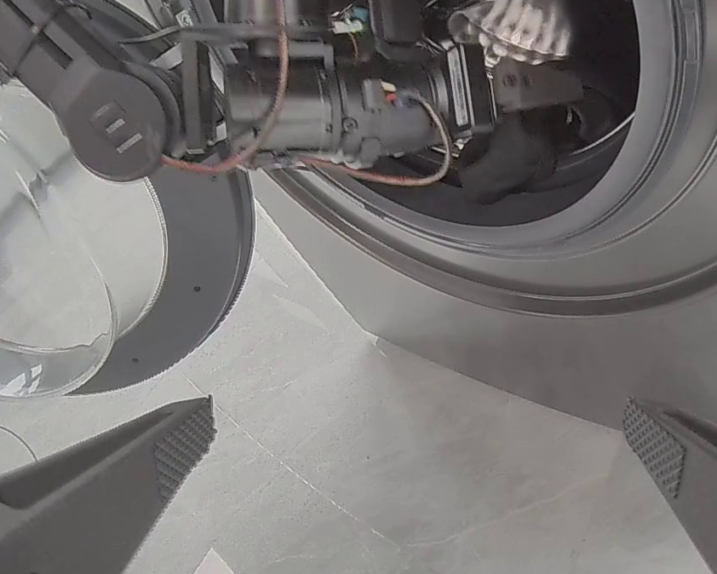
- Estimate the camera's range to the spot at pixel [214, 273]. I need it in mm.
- approx. 440 millimeters
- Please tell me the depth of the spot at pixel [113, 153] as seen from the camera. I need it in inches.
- approx. 7.6 inches
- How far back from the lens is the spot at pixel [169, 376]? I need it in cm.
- approx. 89.4 centimeters
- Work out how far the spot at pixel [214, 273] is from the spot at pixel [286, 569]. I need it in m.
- approx. 0.395 meters
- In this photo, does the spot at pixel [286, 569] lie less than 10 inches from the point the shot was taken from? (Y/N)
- N
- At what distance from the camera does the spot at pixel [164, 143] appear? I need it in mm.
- approx. 197 millimeters
